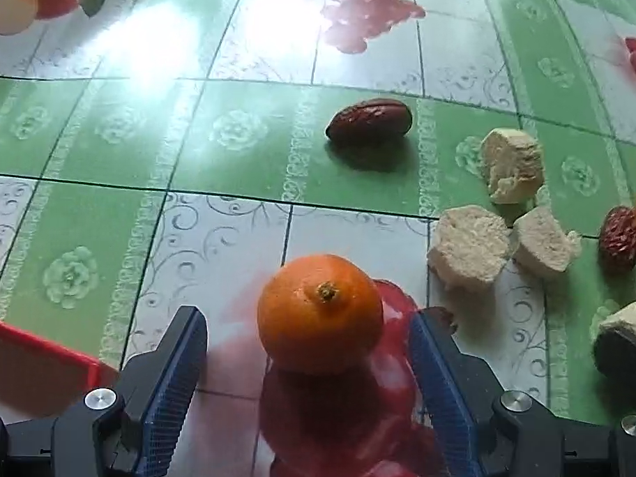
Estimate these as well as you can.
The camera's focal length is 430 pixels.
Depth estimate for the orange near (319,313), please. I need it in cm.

10.2cm

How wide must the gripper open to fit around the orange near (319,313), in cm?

3.3cm

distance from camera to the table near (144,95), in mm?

175mm

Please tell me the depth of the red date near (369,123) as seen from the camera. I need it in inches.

6.1in

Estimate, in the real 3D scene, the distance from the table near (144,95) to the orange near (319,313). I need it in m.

0.129m

